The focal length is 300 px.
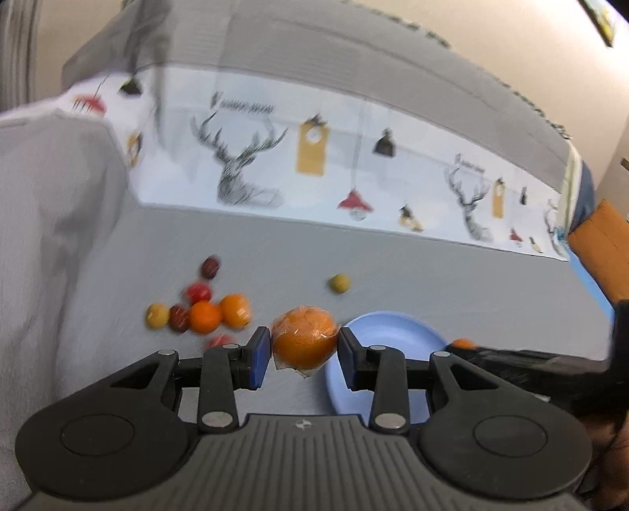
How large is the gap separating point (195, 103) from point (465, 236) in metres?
0.709

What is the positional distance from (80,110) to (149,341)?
346 millimetres

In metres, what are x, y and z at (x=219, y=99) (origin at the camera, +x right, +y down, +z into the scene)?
(-0.185, -0.308, 0.500)

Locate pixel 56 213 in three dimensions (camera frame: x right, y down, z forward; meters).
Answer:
(-0.244, -0.042, 0.196)

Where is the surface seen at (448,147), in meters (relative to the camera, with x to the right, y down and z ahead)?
(0.359, -0.289, 0.689)

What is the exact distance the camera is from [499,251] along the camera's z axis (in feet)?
2.379

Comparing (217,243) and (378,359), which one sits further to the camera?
(217,243)

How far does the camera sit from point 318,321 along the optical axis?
0.489ft

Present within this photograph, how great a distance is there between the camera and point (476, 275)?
22.77 inches

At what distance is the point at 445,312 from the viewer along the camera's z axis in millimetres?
454

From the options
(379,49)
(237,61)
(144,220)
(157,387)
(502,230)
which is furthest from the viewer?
(502,230)

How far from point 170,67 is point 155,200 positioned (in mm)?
272

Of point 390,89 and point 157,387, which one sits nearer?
point 157,387

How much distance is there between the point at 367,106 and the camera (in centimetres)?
59.4

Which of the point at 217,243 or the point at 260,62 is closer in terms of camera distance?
the point at 217,243

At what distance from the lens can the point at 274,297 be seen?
378 millimetres

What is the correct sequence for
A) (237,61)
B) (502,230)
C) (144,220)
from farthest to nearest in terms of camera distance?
(502,230) → (237,61) → (144,220)

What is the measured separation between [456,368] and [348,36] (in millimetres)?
681

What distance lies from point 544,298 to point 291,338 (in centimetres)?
80.0

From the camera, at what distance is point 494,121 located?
2.330ft

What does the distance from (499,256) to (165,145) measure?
858mm

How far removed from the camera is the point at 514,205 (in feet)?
2.720

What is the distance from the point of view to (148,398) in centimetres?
6.0
